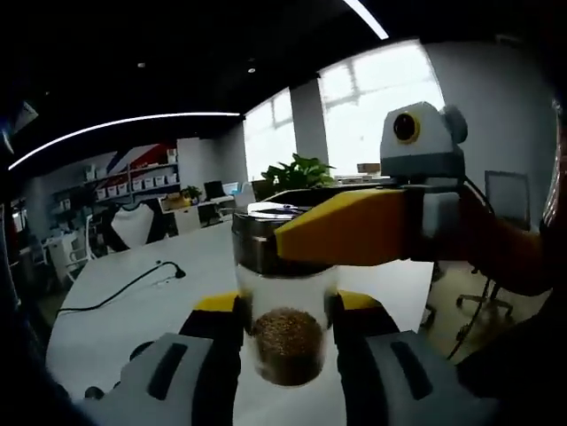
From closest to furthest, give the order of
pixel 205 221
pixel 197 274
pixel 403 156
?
pixel 403 156, pixel 197 274, pixel 205 221

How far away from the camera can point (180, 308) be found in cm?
34.3

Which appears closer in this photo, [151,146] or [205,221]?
[205,221]

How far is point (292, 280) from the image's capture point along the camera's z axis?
0.247 feet

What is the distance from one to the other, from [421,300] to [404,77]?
2491 millimetres

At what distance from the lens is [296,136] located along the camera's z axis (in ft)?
9.861

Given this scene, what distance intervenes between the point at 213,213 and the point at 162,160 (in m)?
2.401

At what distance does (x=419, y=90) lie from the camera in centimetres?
144.7

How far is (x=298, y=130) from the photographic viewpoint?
9.685 ft

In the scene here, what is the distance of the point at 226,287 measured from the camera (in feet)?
1.442

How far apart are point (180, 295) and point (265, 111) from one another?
12.806 ft

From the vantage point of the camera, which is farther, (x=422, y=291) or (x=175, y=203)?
(x=175, y=203)

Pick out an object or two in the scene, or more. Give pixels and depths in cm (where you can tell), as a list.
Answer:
- seasoning bottle (285, 301): 7.7 cm
- white tabletop (133, 301)
- black cable (133, 282)

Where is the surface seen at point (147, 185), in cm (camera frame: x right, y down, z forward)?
(-364.1, -67.1, 373.7)

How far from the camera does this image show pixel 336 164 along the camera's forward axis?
2639mm

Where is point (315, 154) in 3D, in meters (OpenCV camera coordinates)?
(0.415, -0.884, 2.819)

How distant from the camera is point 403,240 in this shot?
2.46 inches

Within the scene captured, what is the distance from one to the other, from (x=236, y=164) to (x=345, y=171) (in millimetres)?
3105
